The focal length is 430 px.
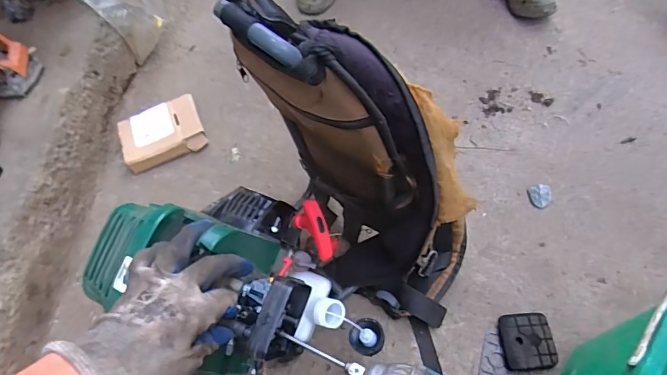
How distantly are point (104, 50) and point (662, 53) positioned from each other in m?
1.188

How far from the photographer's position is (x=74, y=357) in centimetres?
30.6

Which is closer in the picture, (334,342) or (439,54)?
(334,342)

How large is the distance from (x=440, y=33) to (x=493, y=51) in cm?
12.6

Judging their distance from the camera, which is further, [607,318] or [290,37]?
[607,318]

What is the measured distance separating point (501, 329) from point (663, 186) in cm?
42.0

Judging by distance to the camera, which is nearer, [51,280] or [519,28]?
[51,280]

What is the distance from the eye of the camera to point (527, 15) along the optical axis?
38.83 inches

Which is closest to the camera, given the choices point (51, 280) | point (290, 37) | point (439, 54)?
point (290, 37)

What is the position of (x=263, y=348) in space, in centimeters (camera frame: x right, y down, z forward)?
(-6.5, 14.9, 38.8)

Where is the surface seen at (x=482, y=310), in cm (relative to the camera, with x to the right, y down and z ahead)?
(23.6, 19.5, 65.6)

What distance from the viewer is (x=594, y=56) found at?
3.059 ft

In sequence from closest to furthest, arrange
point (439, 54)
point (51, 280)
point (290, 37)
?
point (290, 37)
point (51, 280)
point (439, 54)

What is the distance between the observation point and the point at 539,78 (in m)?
0.910

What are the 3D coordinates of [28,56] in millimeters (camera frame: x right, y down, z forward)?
(-568, -243, 828)

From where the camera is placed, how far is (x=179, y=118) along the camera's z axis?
858 mm

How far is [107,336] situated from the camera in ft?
1.066

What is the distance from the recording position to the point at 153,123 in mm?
852

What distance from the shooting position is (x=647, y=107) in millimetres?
846

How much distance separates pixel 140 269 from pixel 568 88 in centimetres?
88.3

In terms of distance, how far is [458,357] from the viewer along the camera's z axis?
0.625m

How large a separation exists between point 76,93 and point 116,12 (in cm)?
22.2

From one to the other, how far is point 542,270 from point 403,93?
0.464 meters
